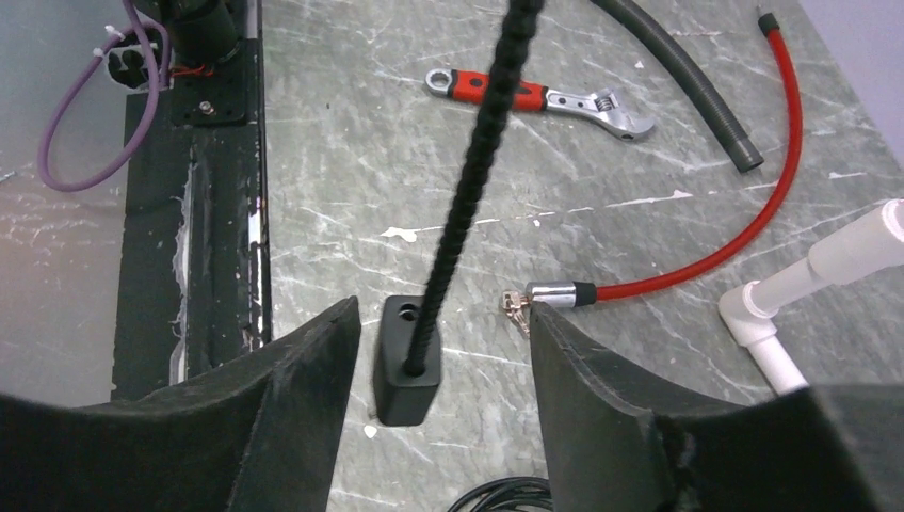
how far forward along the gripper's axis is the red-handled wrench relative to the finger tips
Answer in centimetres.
37.9
